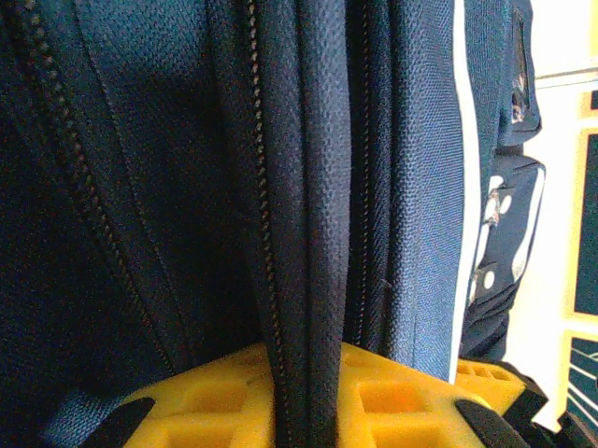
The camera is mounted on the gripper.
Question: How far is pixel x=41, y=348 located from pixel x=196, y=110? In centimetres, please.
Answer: 6.0

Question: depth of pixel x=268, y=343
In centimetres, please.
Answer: 7.2

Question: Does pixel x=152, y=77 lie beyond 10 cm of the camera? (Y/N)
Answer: N

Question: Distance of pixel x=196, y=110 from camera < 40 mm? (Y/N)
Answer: N

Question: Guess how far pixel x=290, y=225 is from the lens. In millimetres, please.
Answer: 65

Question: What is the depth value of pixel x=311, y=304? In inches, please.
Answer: 2.6

